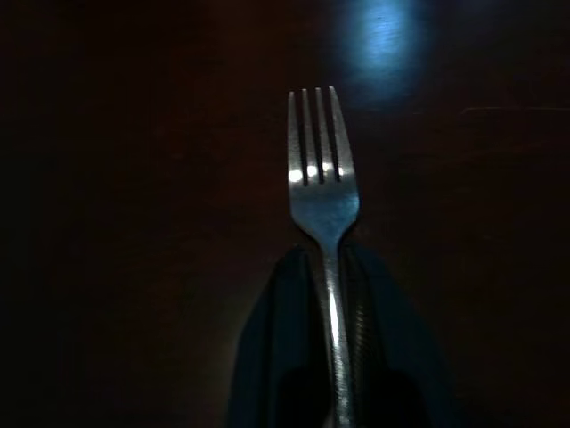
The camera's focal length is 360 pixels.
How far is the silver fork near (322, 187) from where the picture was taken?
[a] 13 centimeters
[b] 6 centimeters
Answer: a
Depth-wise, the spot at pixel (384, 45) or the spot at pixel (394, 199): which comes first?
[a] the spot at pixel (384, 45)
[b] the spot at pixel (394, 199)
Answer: b
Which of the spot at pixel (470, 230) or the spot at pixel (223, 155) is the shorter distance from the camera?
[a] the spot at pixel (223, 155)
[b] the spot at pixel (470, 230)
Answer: b
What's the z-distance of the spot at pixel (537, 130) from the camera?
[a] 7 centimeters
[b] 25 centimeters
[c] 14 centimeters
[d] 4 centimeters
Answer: c
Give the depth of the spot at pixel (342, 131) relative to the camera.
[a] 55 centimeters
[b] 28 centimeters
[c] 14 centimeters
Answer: c
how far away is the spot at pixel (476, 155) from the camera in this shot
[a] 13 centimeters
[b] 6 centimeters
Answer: a
